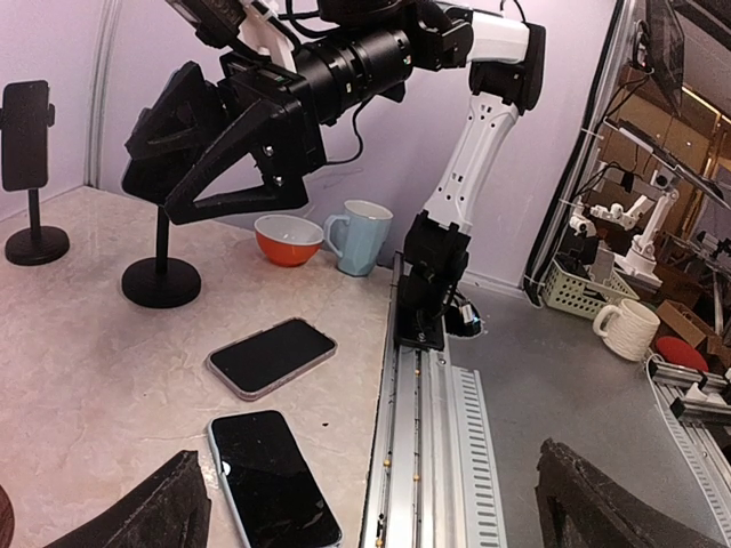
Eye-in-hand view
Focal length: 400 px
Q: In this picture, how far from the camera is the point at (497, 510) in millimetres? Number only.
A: 317
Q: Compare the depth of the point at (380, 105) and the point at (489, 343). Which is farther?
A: point at (380, 105)
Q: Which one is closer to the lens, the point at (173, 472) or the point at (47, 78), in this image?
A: point at (173, 472)
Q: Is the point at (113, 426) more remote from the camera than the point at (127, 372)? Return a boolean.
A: false
